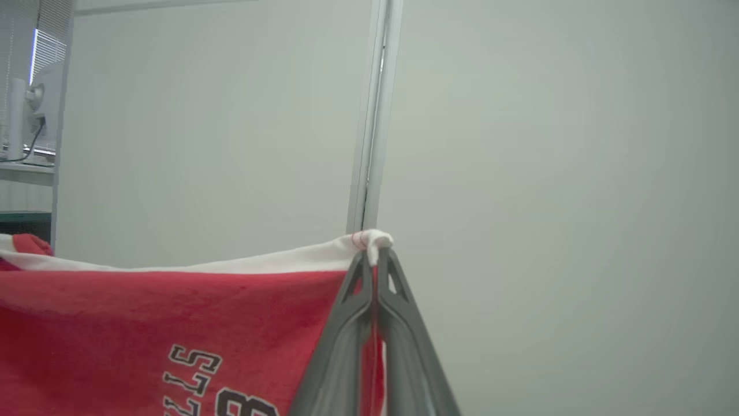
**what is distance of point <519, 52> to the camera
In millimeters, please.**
617 millimeters.

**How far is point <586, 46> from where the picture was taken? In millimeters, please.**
590 millimeters.

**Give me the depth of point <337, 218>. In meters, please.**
0.708 meters.

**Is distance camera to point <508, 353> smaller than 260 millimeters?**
No.

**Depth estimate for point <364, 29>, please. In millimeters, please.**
683 millimeters.

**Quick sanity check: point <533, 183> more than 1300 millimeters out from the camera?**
No.

